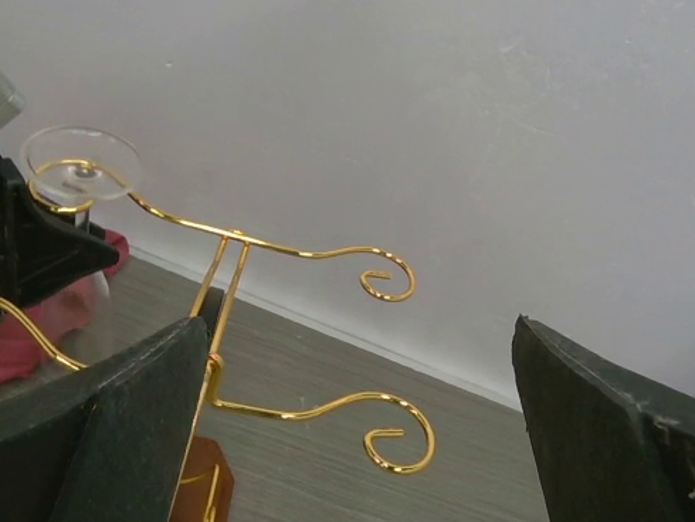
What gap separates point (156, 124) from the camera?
58.3cm

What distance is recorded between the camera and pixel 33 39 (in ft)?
1.805

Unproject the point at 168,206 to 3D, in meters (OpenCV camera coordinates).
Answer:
(-0.205, -0.062, 0.643)

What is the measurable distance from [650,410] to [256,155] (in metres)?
0.536

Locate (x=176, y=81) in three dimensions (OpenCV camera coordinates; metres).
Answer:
(-0.167, -0.176, 0.549)

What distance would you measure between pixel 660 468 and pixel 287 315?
61.7 centimetres

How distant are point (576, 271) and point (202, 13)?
0.452m

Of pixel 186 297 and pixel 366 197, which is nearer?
pixel 366 197

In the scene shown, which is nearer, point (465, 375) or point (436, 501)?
point (436, 501)

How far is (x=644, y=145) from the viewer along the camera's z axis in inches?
19.40

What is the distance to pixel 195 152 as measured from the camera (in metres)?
0.594

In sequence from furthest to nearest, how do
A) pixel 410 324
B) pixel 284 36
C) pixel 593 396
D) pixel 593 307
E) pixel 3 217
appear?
pixel 410 324 → pixel 593 307 → pixel 284 36 → pixel 3 217 → pixel 593 396

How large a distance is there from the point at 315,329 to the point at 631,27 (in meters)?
0.450

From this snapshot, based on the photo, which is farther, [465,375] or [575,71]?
[465,375]

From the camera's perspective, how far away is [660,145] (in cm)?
49.0

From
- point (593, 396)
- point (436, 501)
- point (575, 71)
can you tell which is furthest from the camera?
point (436, 501)

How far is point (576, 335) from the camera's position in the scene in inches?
25.23

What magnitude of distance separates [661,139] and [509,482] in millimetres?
391

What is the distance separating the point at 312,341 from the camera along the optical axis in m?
0.663

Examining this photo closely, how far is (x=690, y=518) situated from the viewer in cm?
6.7

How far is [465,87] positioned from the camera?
49.7cm

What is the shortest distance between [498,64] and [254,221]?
31.0cm

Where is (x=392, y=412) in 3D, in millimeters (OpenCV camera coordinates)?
(51, 171, 627)
